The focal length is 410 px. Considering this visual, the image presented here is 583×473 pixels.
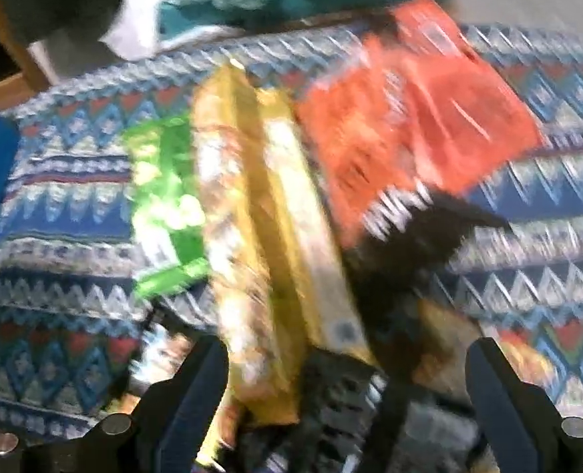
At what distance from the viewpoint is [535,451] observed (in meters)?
0.060

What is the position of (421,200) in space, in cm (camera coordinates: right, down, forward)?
(5.8, -1.6, 17.8)

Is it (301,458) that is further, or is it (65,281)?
(65,281)

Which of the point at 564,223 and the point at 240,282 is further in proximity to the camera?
the point at 564,223

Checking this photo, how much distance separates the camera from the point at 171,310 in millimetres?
263

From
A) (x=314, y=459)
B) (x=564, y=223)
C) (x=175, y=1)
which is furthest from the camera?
(x=175, y=1)

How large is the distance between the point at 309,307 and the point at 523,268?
136 mm

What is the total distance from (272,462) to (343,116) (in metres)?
0.190

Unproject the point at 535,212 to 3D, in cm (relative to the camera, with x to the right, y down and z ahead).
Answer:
(16.2, -1.7, 24.0)

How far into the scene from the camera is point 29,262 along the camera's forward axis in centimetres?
27.9

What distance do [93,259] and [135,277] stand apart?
6.1 cm

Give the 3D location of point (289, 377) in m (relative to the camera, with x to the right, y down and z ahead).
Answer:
(-0.002, 0.065, 0.183)

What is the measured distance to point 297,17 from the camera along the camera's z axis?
43.3 cm

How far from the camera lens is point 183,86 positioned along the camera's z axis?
0.325m

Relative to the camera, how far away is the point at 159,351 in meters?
0.223

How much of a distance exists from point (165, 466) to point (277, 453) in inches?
5.82

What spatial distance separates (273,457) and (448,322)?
0.120m

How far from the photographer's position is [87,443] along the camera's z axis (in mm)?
70

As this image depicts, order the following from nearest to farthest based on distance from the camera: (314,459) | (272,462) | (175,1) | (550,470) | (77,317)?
(550,470) < (314,459) < (272,462) < (77,317) < (175,1)

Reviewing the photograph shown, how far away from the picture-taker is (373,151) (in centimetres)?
19.0

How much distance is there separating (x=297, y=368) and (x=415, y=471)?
0.239 feet

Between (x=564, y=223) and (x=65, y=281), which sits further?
(x=65, y=281)

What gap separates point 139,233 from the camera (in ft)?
0.806
